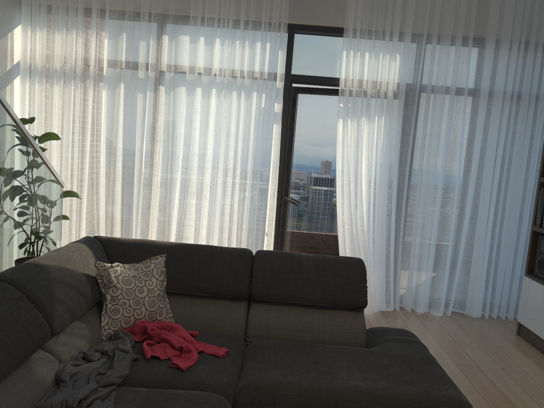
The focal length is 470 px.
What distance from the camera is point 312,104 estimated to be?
453 centimetres

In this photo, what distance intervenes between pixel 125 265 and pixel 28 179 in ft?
2.12

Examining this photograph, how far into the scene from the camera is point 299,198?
15.2ft

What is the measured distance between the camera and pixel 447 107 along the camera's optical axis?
4.06 meters

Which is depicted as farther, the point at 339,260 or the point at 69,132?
the point at 69,132

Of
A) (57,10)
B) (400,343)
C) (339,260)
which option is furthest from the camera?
(57,10)

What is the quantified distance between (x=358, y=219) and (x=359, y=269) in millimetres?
1435

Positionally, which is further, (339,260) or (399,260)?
(399,260)

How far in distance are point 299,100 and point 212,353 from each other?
9.85ft

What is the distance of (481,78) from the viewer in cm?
404

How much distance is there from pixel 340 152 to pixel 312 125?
0.56 meters

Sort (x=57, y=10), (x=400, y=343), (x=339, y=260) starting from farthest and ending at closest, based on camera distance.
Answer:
(x=57, y=10) → (x=339, y=260) → (x=400, y=343)

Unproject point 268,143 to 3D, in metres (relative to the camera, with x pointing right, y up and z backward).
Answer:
(-0.04, 0.53, -4.16)

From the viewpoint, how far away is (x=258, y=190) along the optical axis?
13.7 feet

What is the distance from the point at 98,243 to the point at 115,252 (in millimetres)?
111

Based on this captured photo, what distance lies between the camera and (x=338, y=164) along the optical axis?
4.06 metres

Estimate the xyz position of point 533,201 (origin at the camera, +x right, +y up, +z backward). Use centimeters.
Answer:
(230, 2, -415)

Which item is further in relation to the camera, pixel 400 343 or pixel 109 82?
pixel 109 82

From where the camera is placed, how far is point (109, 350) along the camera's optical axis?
2.03m

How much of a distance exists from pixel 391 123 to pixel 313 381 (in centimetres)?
266

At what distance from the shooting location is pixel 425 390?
1.95m

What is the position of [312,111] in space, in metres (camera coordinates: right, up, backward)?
(0.39, 0.89, -4.54)

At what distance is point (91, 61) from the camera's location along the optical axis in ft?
13.3
